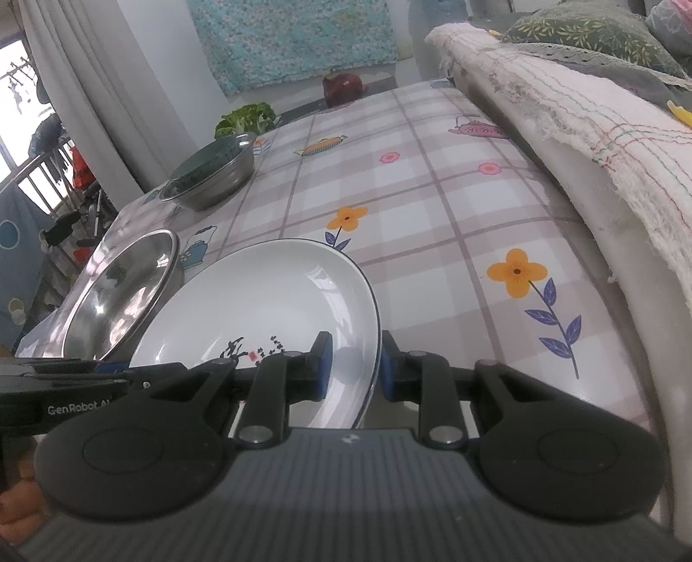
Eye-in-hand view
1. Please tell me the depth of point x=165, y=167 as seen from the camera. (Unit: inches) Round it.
65 in, roughly.
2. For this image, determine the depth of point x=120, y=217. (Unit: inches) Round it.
Point x=120, y=217 sits about 25 in away.
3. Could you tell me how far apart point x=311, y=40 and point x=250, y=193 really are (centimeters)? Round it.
Roughly 186 cm.
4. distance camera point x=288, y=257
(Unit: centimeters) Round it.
Maybe 20 cm.
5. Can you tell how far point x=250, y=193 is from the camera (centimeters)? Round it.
Around 39 cm.
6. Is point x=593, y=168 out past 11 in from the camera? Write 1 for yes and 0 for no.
0
